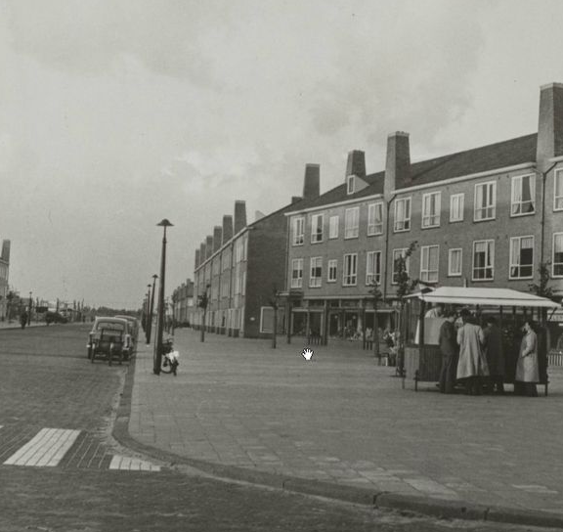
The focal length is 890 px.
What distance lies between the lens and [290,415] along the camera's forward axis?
13.6 meters

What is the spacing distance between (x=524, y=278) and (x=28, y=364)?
24.7 meters

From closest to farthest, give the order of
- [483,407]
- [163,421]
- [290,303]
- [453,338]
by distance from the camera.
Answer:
[163,421] → [483,407] → [453,338] → [290,303]

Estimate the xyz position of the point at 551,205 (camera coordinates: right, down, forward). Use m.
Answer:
(12.16, -2.71, 39.95)

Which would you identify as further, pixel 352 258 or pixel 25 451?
pixel 352 258

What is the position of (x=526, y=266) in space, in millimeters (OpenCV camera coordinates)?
(11369, 20, 41302)

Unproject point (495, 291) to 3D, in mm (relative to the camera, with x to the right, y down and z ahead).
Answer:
(4778, 578, 19912)

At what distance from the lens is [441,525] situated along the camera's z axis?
6835mm

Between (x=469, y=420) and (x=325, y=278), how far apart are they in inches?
1775

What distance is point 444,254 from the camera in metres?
47.0

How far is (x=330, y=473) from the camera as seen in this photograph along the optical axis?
28.1 ft

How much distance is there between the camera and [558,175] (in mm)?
39231

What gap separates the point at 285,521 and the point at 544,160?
115ft

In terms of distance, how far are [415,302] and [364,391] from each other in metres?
6.17

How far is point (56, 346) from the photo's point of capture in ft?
129

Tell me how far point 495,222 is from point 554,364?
8.70m

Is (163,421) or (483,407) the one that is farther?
(483,407)

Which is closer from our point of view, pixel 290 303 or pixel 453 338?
pixel 453 338

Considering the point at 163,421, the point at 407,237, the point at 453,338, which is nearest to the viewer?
the point at 163,421

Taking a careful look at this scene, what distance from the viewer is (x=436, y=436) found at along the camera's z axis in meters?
11.4

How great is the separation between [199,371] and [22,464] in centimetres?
1553

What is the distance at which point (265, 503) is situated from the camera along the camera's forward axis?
24.3 ft

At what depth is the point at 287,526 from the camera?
6591mm
